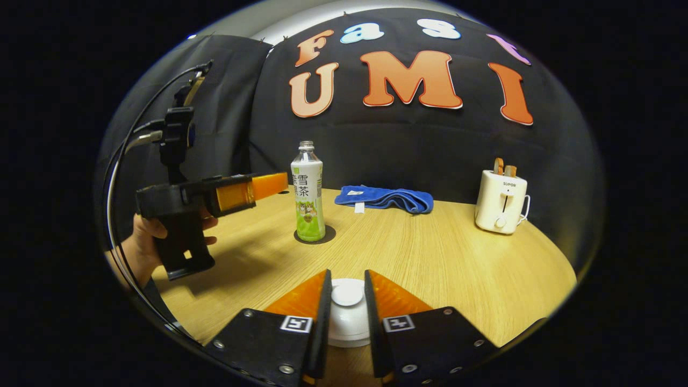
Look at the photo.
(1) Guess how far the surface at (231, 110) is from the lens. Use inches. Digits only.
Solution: 26.4
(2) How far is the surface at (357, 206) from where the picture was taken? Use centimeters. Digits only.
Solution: 55.0
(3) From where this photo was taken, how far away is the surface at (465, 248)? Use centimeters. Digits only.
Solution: 26.8
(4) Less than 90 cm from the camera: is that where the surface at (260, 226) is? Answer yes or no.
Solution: yes
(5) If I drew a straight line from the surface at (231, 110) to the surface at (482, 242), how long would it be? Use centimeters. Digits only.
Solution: 121.2
